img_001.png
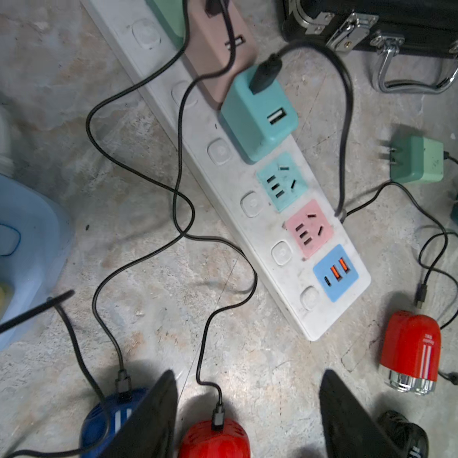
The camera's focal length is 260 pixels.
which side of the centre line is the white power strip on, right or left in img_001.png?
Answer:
left
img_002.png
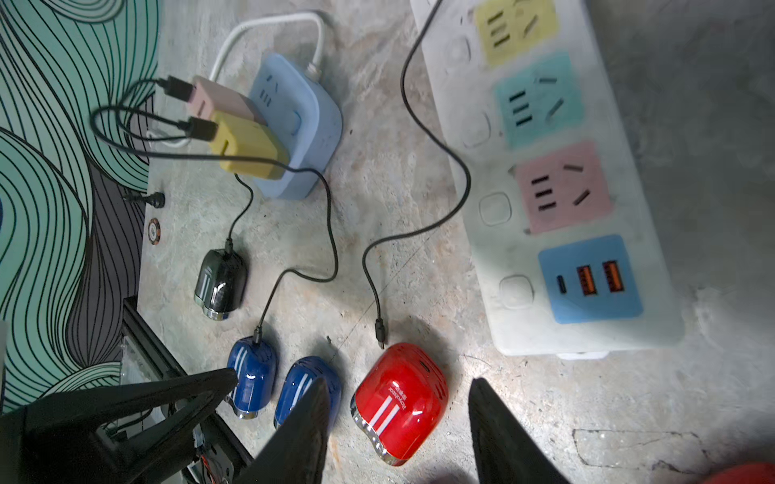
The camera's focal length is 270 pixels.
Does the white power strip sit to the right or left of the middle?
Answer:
right
